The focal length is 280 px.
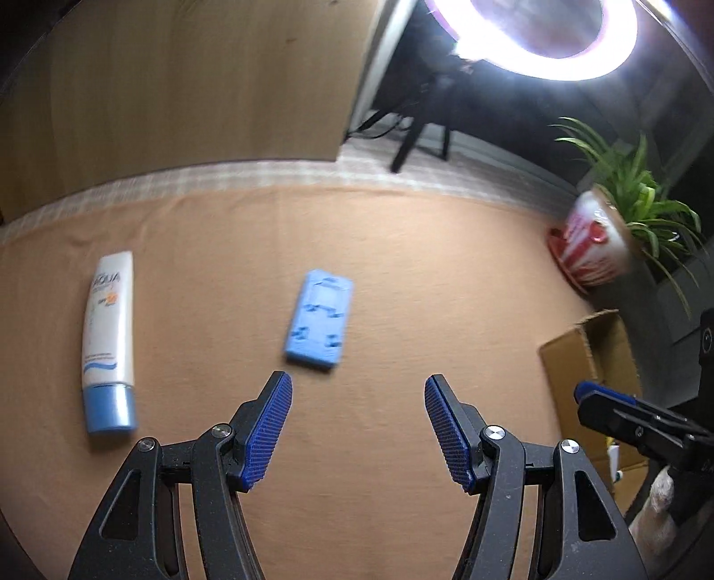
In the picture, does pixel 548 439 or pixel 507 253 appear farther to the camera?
pixel 507 253

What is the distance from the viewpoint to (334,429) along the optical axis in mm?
175

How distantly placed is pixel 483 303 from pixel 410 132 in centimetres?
24.1

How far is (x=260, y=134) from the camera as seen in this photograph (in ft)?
0.844

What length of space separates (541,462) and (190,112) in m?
0.375

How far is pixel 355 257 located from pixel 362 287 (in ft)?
0.105

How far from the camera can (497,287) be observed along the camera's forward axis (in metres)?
0.294

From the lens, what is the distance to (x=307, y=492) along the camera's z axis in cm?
14.9

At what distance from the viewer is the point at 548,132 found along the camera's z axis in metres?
0.487

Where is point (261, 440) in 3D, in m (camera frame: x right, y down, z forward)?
(-0.032, 0.045, 0.078)

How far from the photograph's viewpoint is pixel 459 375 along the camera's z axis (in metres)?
0.223

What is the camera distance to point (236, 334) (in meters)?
0.186

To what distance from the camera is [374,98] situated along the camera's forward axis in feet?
1.150

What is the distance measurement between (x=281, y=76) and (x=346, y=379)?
0.305 m

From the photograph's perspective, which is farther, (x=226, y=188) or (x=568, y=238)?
(x=568, y=238)

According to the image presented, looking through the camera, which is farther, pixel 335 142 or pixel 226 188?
pixel 335 142

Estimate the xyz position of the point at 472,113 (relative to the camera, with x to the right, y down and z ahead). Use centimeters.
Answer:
(23.8, -39.6, 43.5)

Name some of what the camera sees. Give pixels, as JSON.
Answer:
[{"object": "glowing ring light", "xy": [530, 40]}, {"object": "green plant", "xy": [638, 189]}, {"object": "blue cap", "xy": [111, 408]}, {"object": "wooden panel", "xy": [178, 80]}]
